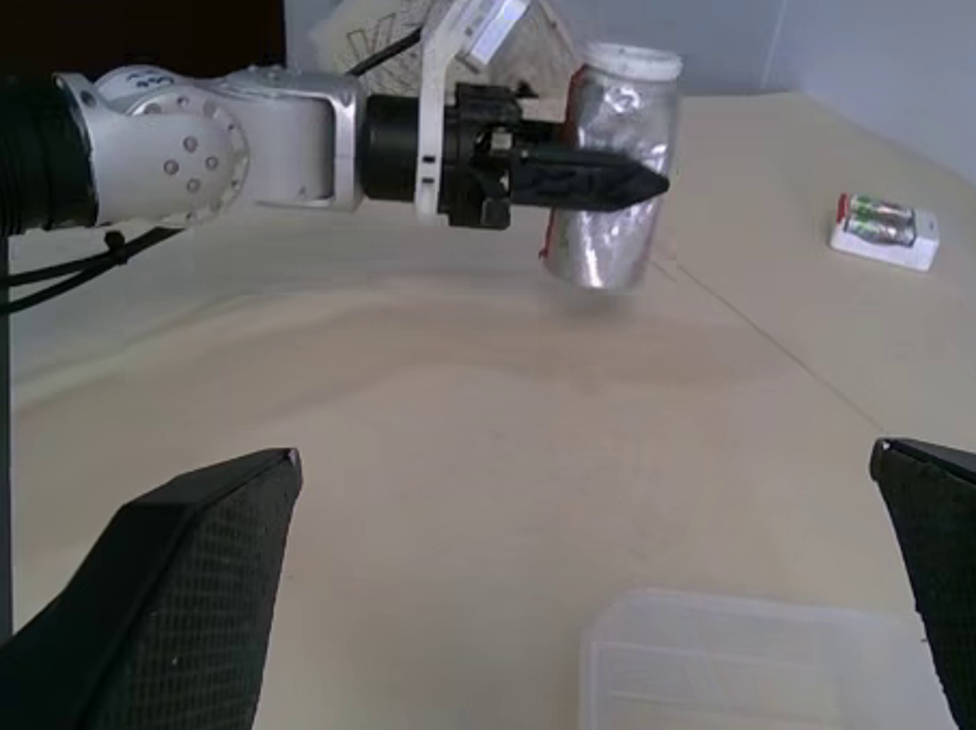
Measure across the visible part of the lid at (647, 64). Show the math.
Physical span ≈ 4.5 cm
Endpoints: (586, 57), (682, 69)
Apparent span = sqrt((682 - 586)^2 + (69 - 57)^2) = 97 px
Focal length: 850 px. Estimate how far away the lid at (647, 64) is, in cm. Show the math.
Distance = focal length * physical span / apparent span = 850 * 4.5 / 97 = 39.4 cm
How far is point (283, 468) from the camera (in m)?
0.10
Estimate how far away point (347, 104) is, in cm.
36.1
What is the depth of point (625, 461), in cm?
40.3
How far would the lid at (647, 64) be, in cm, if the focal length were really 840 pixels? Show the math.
Distance = focal length * physical span / apparent span = 840 * 4.5 / 97 = 39.0 cm
